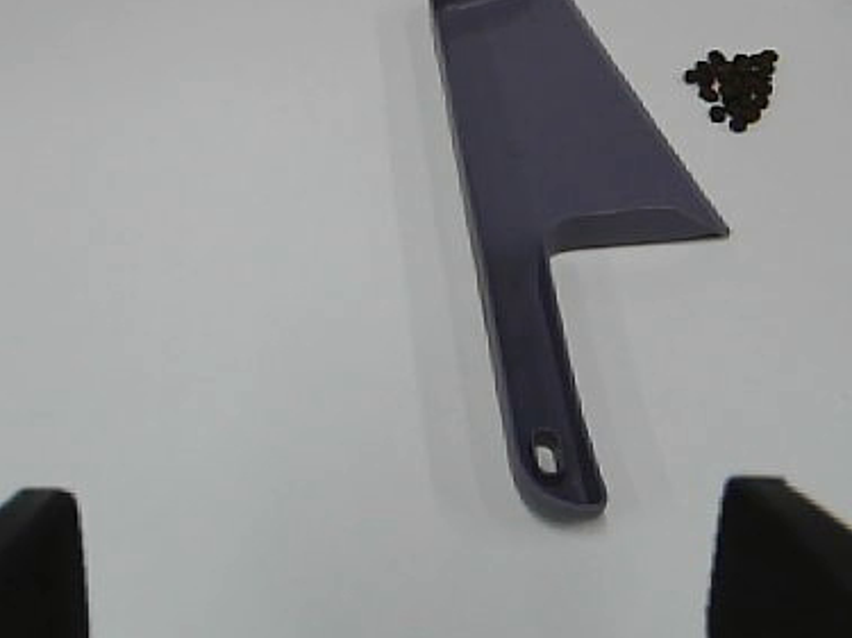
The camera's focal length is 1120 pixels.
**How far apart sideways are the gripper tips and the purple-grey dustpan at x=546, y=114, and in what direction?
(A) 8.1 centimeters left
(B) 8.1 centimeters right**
(B) 8.1 centimeters right

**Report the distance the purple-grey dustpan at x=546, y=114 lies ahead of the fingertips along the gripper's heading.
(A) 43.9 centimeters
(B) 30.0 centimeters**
(A) 43.9 centimeters

